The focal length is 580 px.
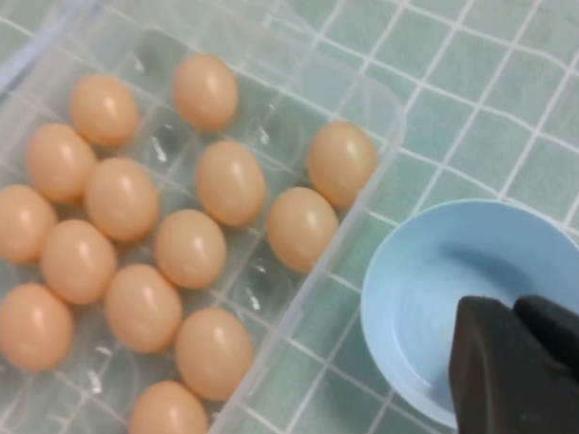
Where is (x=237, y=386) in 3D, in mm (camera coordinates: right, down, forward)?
(-28, 91, 313)

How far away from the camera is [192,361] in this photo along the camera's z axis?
31.5 cm

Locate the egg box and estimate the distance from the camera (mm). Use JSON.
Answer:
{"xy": [387, 113], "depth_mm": 353}

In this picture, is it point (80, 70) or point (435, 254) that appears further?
point (80, 70)

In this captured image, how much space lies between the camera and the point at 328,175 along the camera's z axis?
0.344 metres

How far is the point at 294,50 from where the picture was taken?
378 millimetres

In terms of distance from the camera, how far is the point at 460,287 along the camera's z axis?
334 mm

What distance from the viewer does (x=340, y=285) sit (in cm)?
35.3

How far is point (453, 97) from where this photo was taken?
37.6cm

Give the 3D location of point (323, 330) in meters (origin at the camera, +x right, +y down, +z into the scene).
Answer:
(0.021, 0.068, 0.347)

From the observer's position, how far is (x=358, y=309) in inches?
13.66

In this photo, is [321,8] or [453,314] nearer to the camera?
[453,314]

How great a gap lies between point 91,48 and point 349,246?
0.245 metres

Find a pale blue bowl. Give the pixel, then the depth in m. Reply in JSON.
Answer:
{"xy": [410, 298], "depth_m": 0.338}

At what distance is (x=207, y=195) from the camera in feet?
1.144

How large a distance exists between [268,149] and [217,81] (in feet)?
0.182

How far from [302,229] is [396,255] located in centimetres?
5.6

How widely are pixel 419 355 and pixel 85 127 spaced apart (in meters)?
0.256
